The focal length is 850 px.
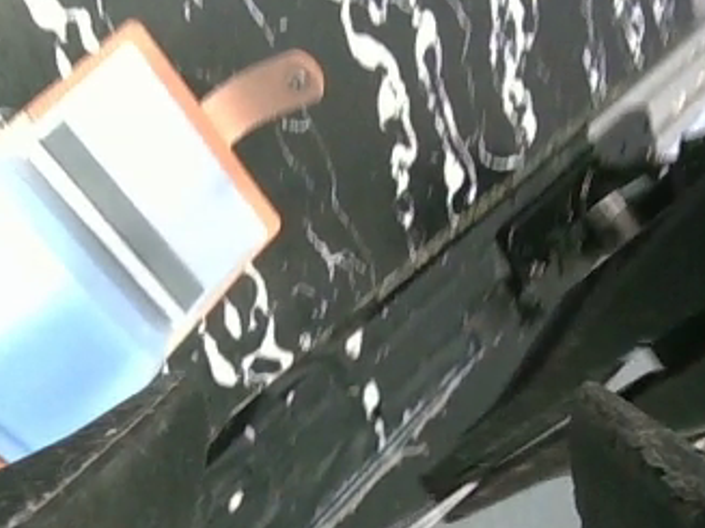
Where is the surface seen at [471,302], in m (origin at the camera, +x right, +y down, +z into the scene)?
(0.068, 0.022, 0.479)

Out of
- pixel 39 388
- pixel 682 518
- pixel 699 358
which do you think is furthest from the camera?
pixel 39 388

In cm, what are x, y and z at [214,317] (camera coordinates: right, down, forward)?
(-5.7, 2.2, 35.4)

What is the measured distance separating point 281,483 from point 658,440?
0.30 metres

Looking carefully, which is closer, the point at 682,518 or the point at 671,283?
the point at 682,518

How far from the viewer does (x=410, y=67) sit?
1.434 feet

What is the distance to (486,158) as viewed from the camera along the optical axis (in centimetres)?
48.4

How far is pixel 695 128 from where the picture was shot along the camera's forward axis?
26.65 inches

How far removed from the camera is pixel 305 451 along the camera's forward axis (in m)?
0.40

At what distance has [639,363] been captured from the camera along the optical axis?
0.604 ft

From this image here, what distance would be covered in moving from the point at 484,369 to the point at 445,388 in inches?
1.45

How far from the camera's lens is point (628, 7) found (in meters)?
0.60

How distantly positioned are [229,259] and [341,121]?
0.319 feet

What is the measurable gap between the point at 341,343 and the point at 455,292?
0.09 m

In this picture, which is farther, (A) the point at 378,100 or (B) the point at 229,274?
(A) the point at 378,100

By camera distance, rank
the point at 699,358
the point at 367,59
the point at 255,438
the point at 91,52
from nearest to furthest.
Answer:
the point at 699,358 < the point at 91,52 < the point at 255,438 < the point at 367,59

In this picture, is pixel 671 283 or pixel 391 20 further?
pixel 391 20

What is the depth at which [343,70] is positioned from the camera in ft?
1.32

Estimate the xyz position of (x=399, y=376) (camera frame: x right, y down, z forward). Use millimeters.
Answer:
(25, 58, 439)

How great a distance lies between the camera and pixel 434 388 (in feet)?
1.50

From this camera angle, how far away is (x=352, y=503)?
41.0cm

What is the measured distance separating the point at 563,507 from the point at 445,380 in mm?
163

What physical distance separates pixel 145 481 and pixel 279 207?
0.27 m
